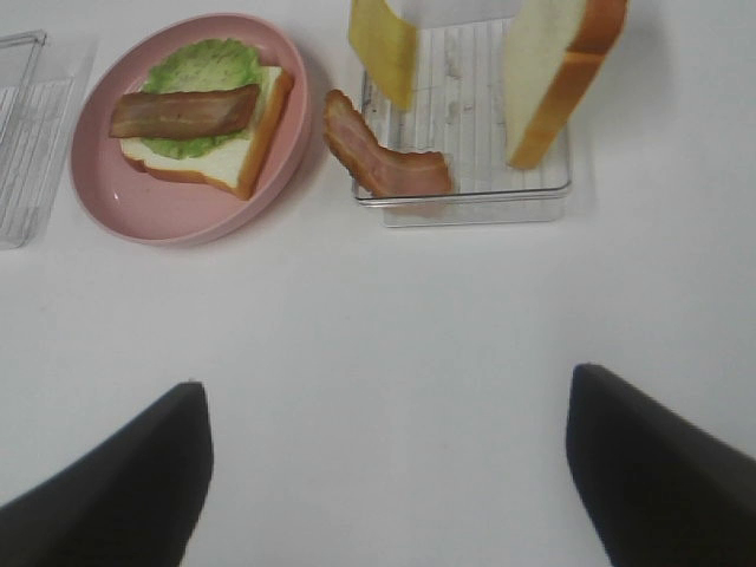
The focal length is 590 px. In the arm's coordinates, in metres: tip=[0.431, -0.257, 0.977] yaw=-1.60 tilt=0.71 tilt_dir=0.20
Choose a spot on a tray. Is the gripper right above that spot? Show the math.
Tray: pixel (473, 195)
Spot straight below the gripper: (449, 443)
Gap right in the image ≈ 0.022 m
Gap up in the image ≈ 0.140 m
Image right, in the arm's axes = (cos(yaw), sin(yaw)) = (cos(-1.60), sin(-1.60)) = (-0.029, -1.000)
Image up, in the arm's axes = (-sin(yaw), cos(yaw)) = (1.000, -0.029)
Move = gap right × image right + gap up × image up = 0.022 × (-0.029, -1.000) + 0.140 × (1.000, -0.029) = (0.139, -0.026) m
Goal = tip + move = (0.431, -0.257) + (0.139, -0.026) = (0.570, -0.283) m
Distance to move = √(0.139² + (-0.026)²) = 0.141 m
Lined up (within 0.02 m)? 0.141 ≥ 0.02, so no
